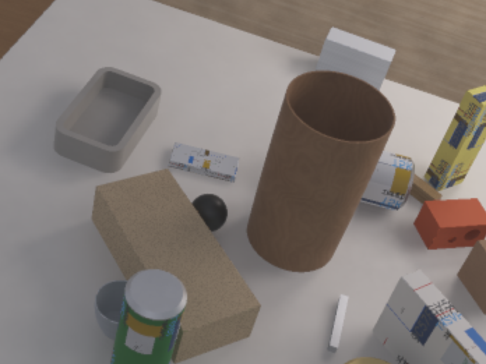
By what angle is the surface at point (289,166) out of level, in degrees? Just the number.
89
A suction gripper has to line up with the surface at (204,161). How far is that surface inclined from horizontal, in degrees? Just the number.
1
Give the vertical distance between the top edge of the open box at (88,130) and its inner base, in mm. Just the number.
27
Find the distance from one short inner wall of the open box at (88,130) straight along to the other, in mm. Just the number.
129
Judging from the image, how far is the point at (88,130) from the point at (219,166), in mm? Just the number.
165
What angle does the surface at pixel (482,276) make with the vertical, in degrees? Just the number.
0
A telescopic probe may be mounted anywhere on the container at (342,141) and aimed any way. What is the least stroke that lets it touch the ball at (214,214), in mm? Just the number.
26
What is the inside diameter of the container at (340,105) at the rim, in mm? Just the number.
107
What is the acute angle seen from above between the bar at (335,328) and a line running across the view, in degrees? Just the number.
76
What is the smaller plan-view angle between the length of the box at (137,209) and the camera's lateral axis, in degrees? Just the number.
59
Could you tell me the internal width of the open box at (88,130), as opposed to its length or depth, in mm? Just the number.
70
